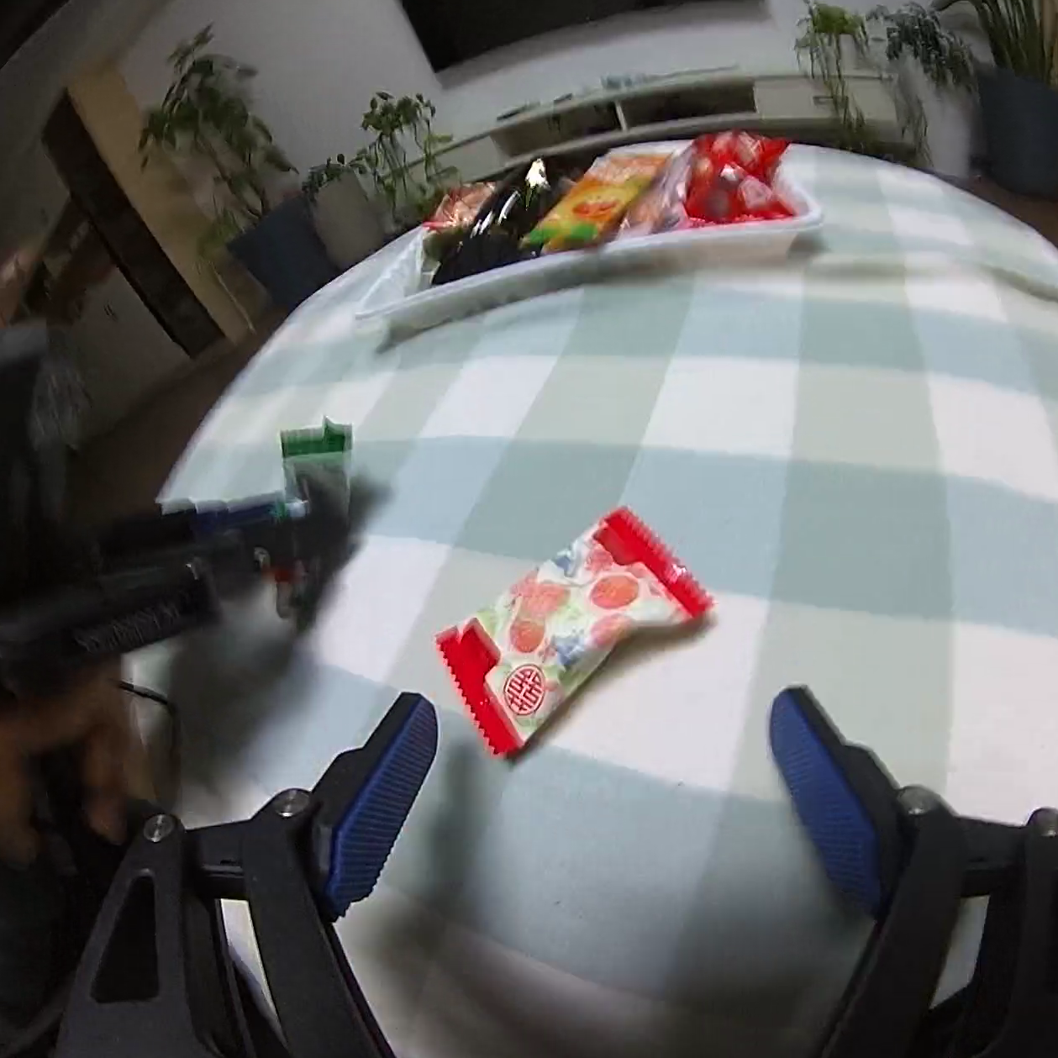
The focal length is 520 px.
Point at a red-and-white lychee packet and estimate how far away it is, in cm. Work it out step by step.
Position in the image: (520, 655)
Endpoints: (465, 702), (669, 552)
Size in pixels = √((669 - 465)² + (702 - 552)²) = 253 px
Physical size ≈ 7.0 cm
Depth = focal length · physical size / size in pixels = 520 · 7.0 / 253 = 14.4 cm
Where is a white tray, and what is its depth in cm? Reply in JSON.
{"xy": [734, 239], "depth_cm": 22.2}
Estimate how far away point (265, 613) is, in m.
0.196
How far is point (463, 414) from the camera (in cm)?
23.0
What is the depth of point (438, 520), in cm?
19.3
